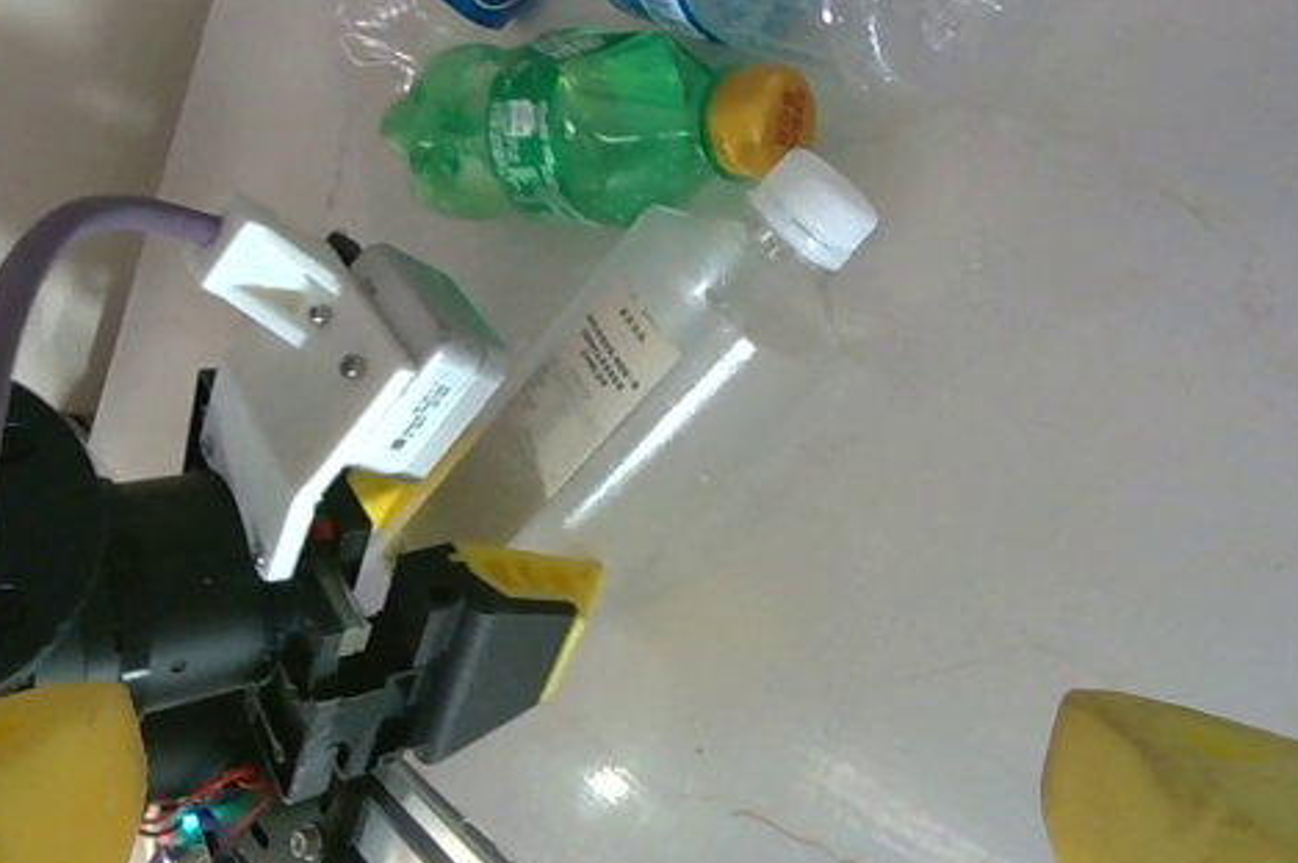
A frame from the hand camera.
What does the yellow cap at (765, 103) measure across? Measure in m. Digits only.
0.028
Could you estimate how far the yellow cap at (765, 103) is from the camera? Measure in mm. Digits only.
283
